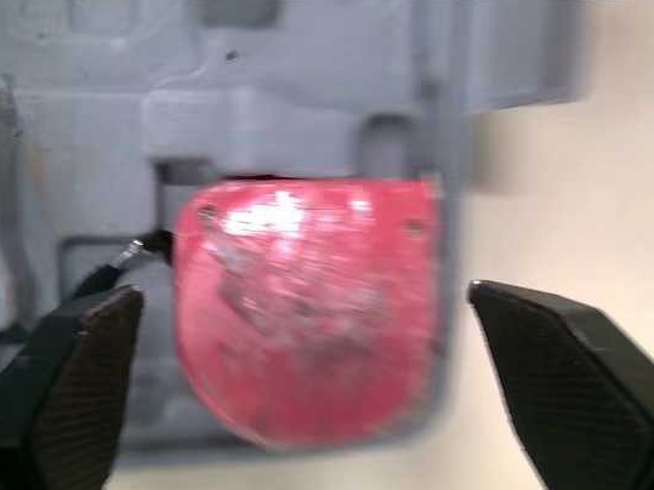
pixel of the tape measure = <302, 334>
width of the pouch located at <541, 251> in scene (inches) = Not visible.
